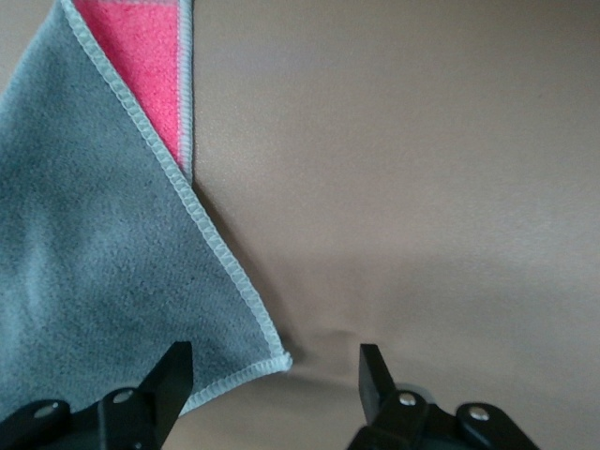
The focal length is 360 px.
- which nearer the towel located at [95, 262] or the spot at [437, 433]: The spot at [437, 433].
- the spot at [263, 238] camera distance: 16 centimeters.
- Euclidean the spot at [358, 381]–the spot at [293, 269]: 6 centimeters.
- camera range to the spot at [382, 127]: 16 centimeters.
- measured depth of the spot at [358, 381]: 16 centimeters.
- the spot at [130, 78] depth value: 16 centimeters.
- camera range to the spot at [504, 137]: 15 centimeters.
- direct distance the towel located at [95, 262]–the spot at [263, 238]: 7 centimeters.
